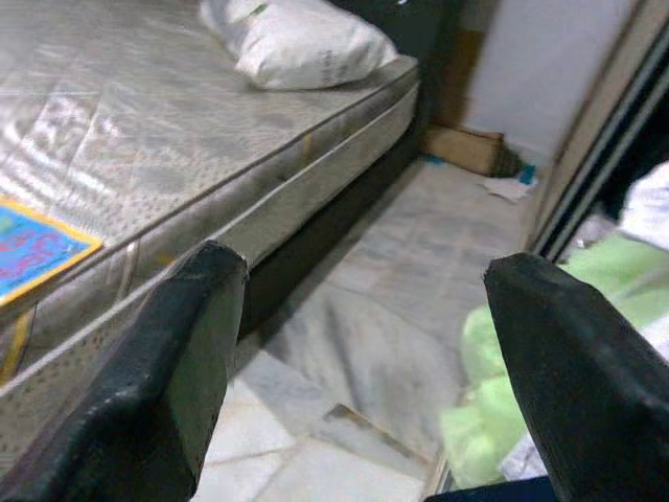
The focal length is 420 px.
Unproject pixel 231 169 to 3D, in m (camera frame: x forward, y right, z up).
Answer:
(0.729, -0.176, 0.134)

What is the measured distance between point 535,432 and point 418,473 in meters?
0.819

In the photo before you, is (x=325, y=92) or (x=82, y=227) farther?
(x=325, y=92)

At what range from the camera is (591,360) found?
0.064m

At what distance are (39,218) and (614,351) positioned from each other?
0.682 meters

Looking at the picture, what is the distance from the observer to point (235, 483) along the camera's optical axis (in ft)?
2.451

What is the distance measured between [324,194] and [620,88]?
2.005 feet

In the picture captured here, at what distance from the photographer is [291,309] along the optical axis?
1.026 m

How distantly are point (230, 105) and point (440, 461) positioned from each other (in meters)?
0.806

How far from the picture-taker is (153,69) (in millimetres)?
1021

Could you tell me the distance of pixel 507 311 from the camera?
9.2 cm

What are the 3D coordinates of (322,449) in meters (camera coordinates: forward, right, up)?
(0.806, -0.024, -0.374)

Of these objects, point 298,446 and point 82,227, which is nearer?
point 82,227

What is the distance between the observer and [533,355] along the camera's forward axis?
0.266 ft

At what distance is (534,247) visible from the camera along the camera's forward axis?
93.9cm

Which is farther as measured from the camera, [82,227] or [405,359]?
[405,359]

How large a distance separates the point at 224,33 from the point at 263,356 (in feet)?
2.769

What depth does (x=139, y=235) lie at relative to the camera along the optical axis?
58.8 cm

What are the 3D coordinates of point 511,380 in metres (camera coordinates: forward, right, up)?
(0.094, 0.039, -0.029)

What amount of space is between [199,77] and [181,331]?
3.539 ft

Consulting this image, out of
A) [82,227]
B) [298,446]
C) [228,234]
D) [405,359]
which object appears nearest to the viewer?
[82,227]

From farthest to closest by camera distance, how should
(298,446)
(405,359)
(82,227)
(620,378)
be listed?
(405,359) → (298,446) → (82,227) → (620,378)

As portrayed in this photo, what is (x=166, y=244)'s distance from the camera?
0.613m
